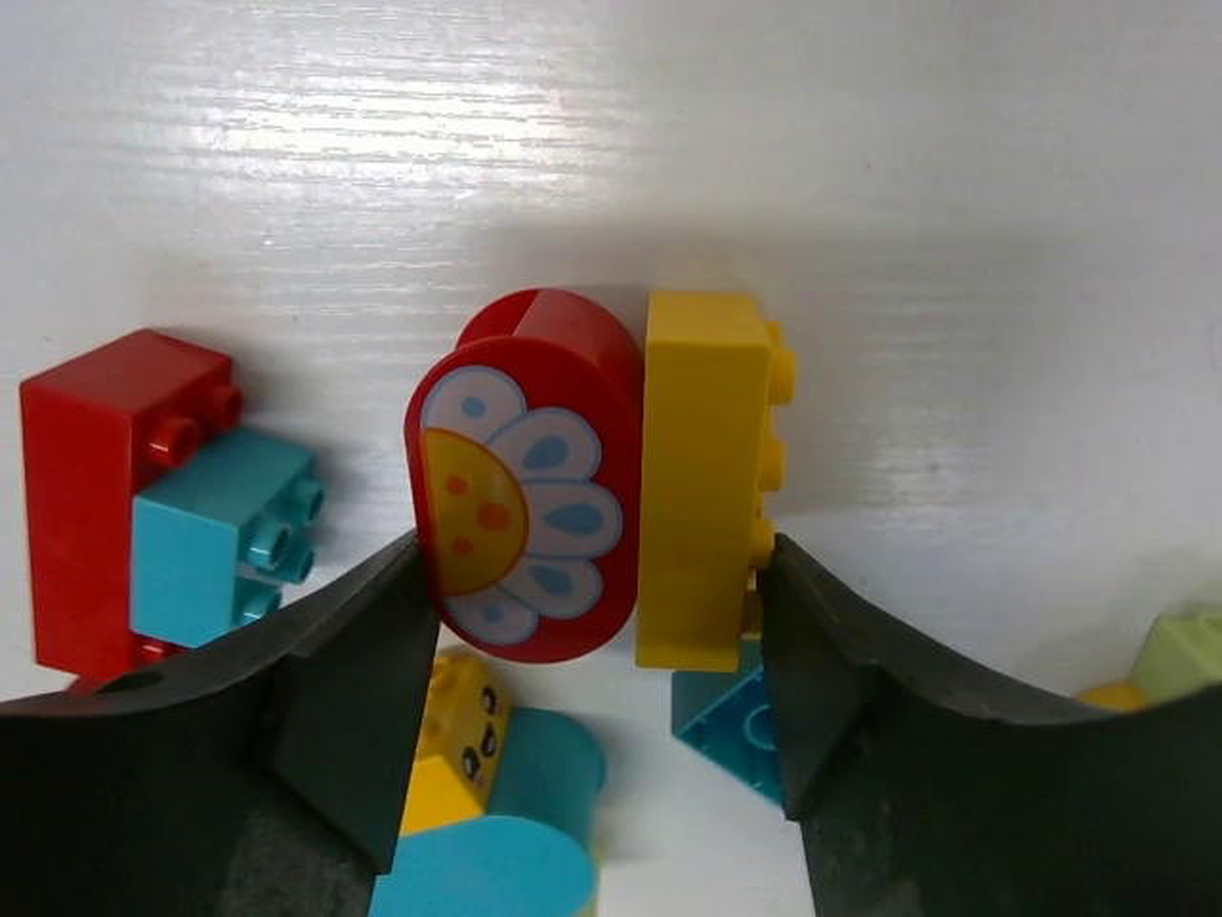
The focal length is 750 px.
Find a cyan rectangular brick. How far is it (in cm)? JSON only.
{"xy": [218, 526], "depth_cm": 13.0}
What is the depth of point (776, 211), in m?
0.133
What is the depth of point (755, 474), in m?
0.118
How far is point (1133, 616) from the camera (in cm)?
16.6
